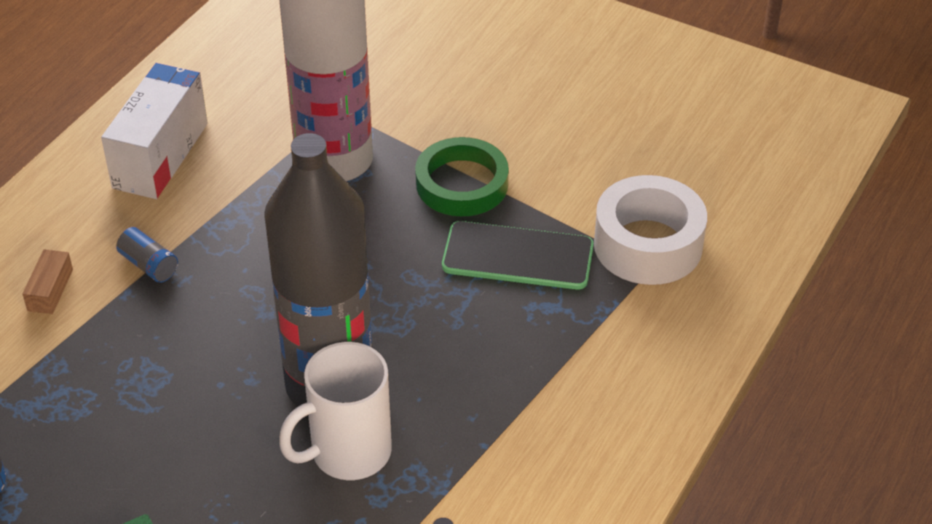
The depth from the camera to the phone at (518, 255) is 1.72 meters.
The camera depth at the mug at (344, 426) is 1.47 meters.
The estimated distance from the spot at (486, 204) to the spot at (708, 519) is 0.87 meters.
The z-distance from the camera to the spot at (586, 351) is 1.64 meters.
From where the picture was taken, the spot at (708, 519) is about 2.44 meters away.
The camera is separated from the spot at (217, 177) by 1.82 meters.
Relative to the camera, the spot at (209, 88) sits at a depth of 1.92 meters.
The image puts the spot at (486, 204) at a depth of 1.77 meters.
